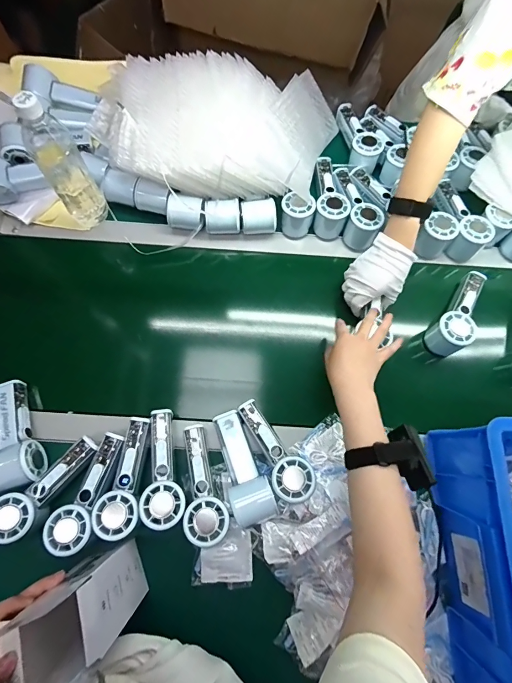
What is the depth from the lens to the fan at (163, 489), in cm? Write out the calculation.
Edges: (162, 409), (161, 530)
Actual size across the view ≈ 16.9 cm
Apparent size = sqrt((162 - 161)^2 + (530 - 409)^2) = 121 px
Focal length ≈ 350 px
Distance from the camera = focal length * actual size / apparent size = 350 * 16.9 / 121 = 48.9 cm
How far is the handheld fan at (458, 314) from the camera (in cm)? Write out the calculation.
Edges: (486, 276), (431, 354)
Actual size across the view ≈ 15.9 cm
Apparent size = sqrt((486 - 431)^2 + (354 - 276)^2) = 95 px
Distance from the camera = focal length * actual size / apparent size = 350 * 15.9 / 95 = 58.6 cm
